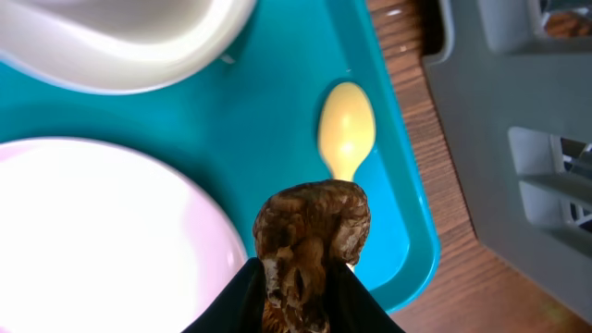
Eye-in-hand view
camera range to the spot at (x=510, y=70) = 12.0 centimeters
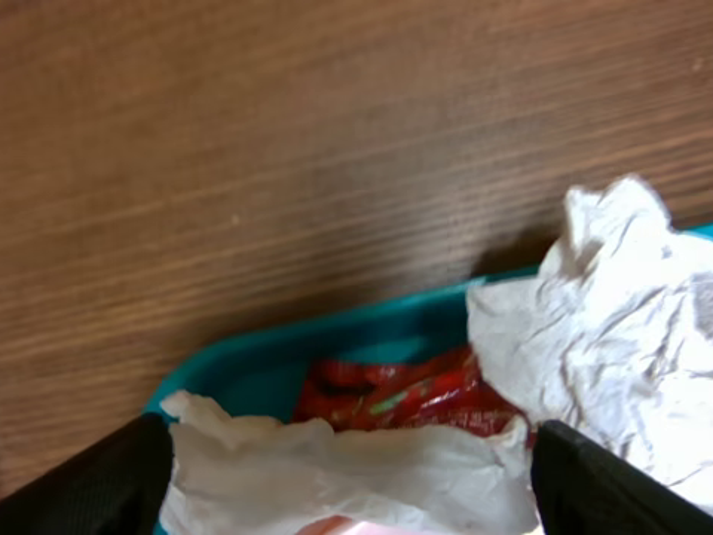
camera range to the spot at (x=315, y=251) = 16.9 centimeters
